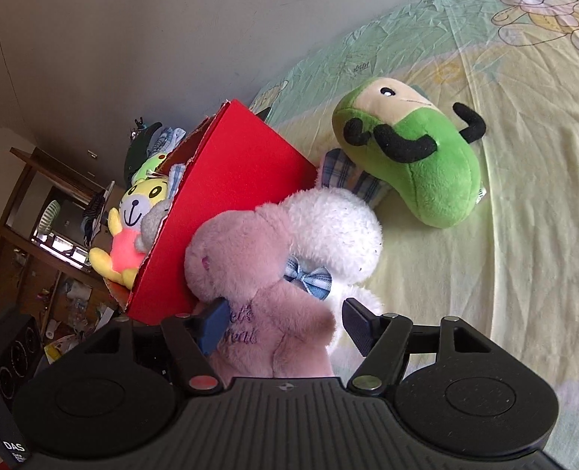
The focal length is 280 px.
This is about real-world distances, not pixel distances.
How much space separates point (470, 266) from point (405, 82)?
225 mm

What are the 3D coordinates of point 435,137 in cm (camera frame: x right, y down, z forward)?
(8.2, -5.5, 13.5)

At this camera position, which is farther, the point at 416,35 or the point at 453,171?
the point at 416,35

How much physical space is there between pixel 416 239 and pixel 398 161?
7.2cm

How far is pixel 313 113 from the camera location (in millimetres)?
385

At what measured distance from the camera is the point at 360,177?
22.5cm

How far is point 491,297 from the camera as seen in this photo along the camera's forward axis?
0.124 meters

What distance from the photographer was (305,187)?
0.875ft

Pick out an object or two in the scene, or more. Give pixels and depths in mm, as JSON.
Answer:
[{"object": "pink bear", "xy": [258, 290], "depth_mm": 148}, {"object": "blue checked bow", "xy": [317, 282], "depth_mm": 171}, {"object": "pink shirt", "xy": [128, 233], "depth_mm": 346}, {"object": "green plush", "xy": [426, 166], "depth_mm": 137}, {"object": "red box", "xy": [235, 200], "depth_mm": 214}]

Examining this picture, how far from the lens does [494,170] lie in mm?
152

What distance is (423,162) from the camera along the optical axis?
138mm

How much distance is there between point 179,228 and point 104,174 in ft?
7.365

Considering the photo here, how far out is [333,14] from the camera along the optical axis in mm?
426

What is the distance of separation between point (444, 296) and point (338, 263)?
0.229 feet

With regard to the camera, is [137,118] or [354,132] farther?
[137,118]

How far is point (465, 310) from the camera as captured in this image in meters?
0.134

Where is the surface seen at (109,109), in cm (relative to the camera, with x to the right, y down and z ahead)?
(-80.6, -56.4, 97.1)

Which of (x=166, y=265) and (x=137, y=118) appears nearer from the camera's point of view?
(x=166, y=265)
